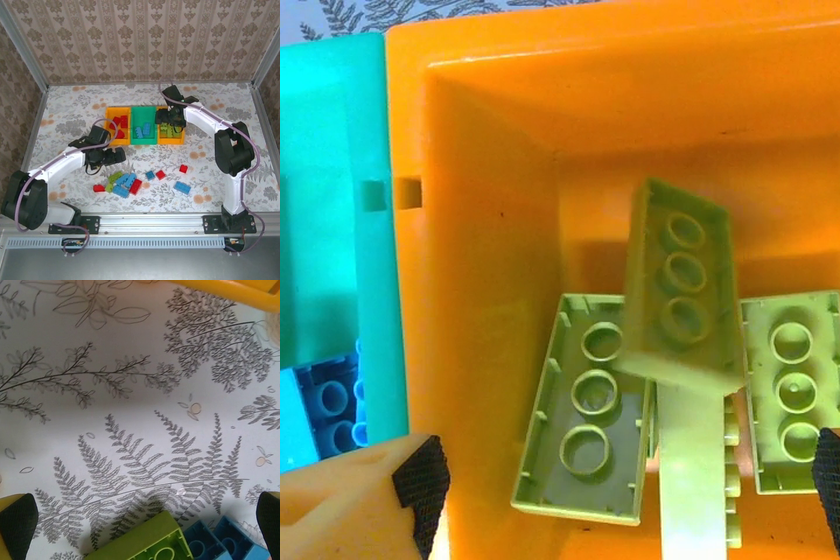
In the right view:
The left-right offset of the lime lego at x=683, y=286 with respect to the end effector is 1.3 cm right.
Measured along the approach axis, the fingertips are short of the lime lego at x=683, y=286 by 3.1 cm.
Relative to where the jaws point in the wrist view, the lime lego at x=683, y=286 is 2.3 cm up.
